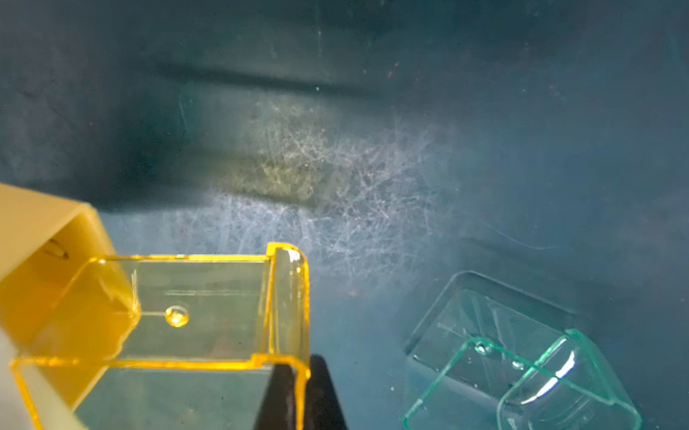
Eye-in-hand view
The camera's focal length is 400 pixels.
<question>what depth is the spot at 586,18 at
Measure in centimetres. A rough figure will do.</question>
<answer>12 cm</answer>
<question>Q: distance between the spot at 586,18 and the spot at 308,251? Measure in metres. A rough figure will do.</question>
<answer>0.12 m</answer>
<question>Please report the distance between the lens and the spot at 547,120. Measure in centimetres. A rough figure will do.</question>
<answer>13 cm</answer>
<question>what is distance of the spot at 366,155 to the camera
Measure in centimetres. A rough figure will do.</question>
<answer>14 cm</answer>
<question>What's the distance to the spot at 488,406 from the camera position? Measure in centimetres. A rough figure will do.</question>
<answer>20 cm</answer>
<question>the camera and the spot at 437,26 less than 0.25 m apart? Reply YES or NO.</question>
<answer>YES</answer>
